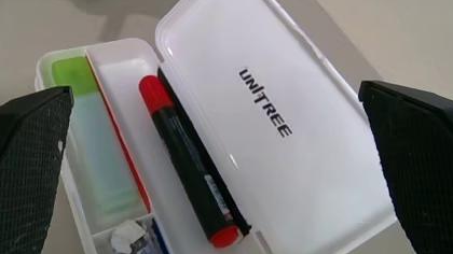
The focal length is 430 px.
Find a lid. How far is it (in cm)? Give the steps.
Pixel: (282, 125)
Edges: (211, 151), (338, 74)
Span in pixels = √((338 − 211)² + (151 − 74)²) = 149 px
Real span ≈ 9.3 cm
Depth = focal length × real span / span in pixels = 430 × 9.3 / 149 = 26.8 cm
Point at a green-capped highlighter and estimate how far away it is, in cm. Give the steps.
Pixel: (114, 189)
Edges: (76, 145), (115, 133)
Span in pixels = √((115 − 76)² + (145 − 133)²) = 41 px
Real span ≈ 2.5 cm
Depth = focal length × real span / span in pixels = 430 × 2.5 / 41 = 26.2 cm
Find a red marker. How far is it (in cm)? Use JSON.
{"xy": [213, 212], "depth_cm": 23.8}
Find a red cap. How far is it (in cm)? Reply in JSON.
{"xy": [154, 96], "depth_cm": 28.7}
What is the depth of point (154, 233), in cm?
23.1
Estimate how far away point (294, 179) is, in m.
0.241
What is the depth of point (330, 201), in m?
0.226
